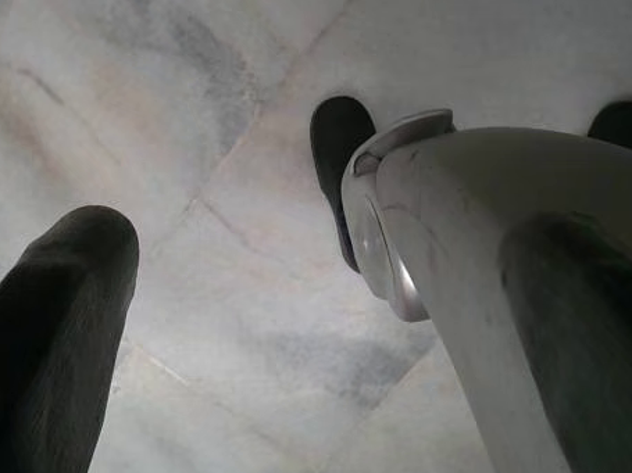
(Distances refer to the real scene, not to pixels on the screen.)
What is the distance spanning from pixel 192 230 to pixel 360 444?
12.40 inches

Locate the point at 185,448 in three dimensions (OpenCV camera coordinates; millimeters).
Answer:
(-154, 249, 660)

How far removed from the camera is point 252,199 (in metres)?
0.592

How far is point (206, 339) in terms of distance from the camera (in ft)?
2.062

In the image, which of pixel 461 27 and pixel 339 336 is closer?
pixel 461 27

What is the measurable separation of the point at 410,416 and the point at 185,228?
0.333 m

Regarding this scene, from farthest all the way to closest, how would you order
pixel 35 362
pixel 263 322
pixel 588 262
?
pixel 263 322 > pixel 588 262 > pixel 35 362

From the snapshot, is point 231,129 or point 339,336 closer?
point 231,129

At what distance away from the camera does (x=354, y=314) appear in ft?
2.059

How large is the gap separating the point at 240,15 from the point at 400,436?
496mm

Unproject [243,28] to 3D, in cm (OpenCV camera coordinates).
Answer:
(-7.3, -20.8, 54.8)

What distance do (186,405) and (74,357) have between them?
24.30 inches

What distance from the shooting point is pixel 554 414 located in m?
0.090

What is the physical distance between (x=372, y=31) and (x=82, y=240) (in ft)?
1.715

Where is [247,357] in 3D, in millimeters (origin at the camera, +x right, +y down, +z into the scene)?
(-78, 135, 636)

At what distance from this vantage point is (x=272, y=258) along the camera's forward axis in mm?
609

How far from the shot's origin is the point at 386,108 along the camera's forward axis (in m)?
0.573

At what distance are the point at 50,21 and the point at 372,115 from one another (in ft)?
1.112

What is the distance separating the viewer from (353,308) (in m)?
0.626

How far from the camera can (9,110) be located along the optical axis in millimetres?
558

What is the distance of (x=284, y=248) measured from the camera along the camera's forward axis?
60.6 cm

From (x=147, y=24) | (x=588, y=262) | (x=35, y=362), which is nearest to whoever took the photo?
(x=35, y=362)

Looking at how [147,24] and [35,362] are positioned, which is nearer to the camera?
[35,362]
